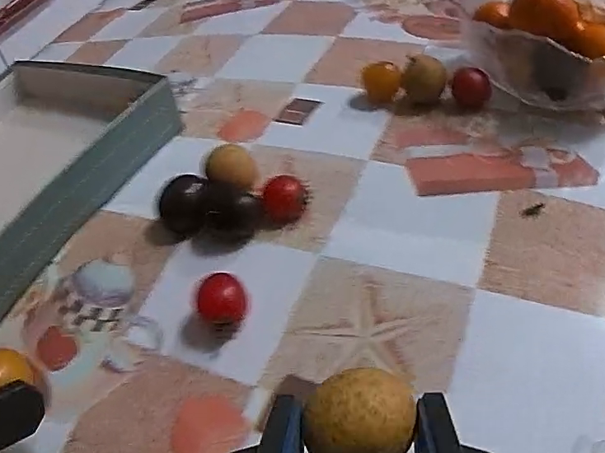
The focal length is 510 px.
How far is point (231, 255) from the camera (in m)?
0.217
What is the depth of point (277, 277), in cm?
20.7
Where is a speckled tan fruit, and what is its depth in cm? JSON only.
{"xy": [361, 411], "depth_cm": 10.8}
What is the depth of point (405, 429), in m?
0.110
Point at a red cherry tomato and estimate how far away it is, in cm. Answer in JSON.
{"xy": [219, 299], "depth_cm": 18.4}
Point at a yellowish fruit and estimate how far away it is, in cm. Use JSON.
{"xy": [425, 77], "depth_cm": 25.2}
